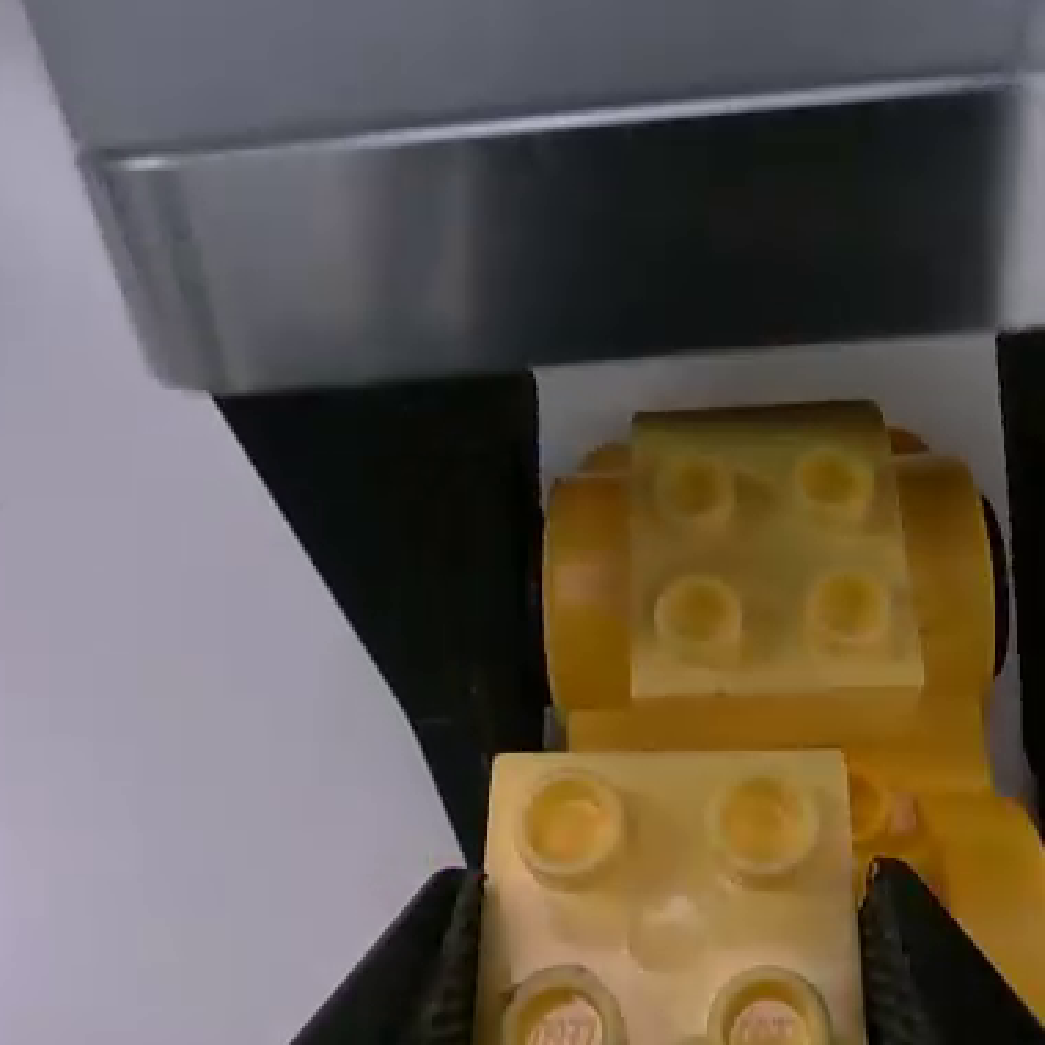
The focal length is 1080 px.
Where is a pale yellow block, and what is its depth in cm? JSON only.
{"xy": [765, 523], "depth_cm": 12.5}
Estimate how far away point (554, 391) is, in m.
0.19
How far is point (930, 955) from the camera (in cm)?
7.4
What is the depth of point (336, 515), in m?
0.11
